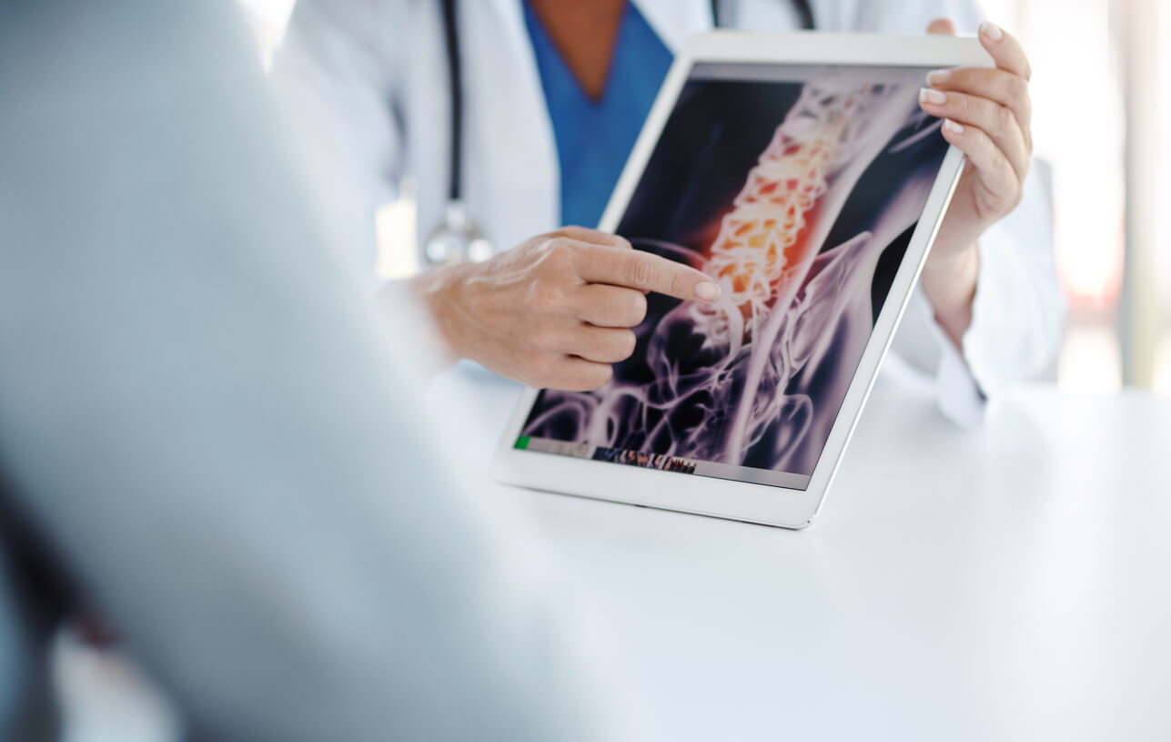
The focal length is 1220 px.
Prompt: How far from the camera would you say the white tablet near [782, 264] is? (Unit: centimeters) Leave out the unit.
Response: 59.3

